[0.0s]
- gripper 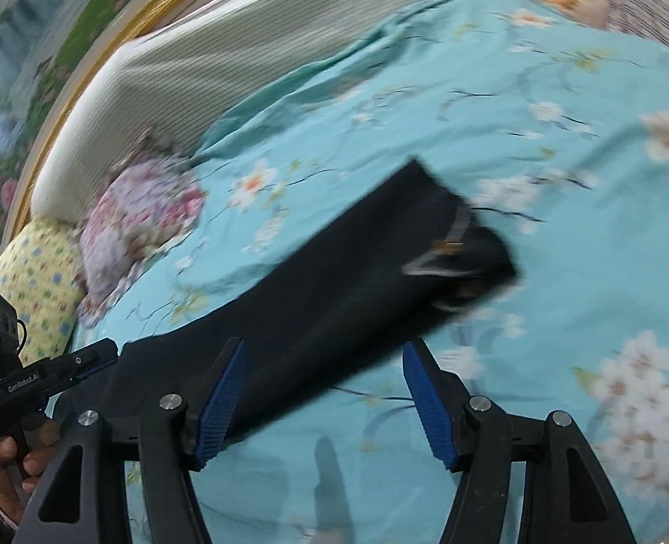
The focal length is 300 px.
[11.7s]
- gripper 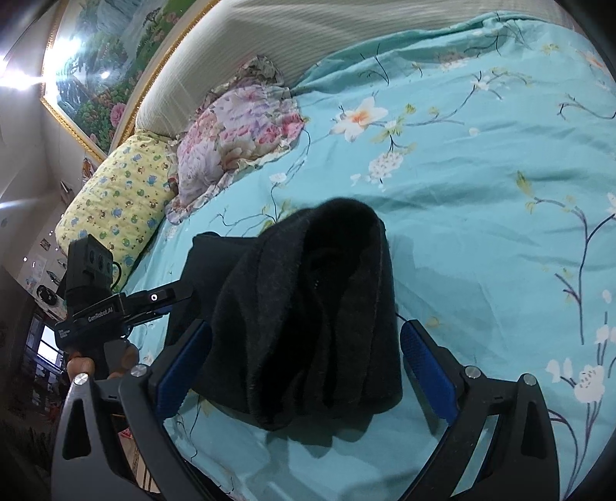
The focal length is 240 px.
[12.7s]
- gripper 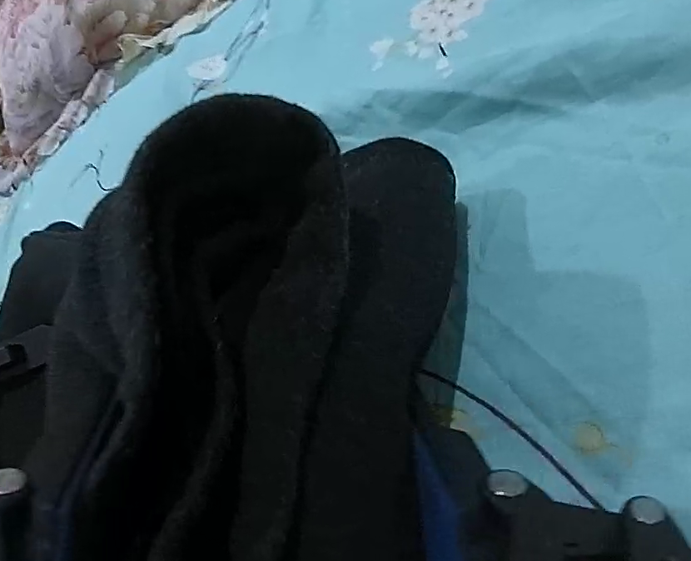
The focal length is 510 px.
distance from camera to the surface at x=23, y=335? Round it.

21 cm.

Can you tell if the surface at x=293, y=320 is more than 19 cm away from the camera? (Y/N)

N.

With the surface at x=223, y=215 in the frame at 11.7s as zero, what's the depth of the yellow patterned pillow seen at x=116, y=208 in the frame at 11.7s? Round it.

11 cm.

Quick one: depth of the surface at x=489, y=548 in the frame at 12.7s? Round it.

7 cm.

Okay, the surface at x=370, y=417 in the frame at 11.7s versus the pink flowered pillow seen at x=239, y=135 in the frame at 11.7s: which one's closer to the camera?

The surface at x=370, y=417 in the frame at 11.7s.

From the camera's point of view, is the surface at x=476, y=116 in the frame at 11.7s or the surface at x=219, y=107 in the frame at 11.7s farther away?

The surface at x=219, y=107 in the frame at 11.7s.

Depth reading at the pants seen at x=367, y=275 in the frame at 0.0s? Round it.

17 cm.

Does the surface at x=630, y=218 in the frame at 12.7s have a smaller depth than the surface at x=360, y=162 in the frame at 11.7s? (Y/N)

Y.

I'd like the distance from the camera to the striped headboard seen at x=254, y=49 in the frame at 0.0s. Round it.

46 cm.

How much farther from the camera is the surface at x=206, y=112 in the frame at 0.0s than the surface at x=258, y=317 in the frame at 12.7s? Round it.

41 cm.

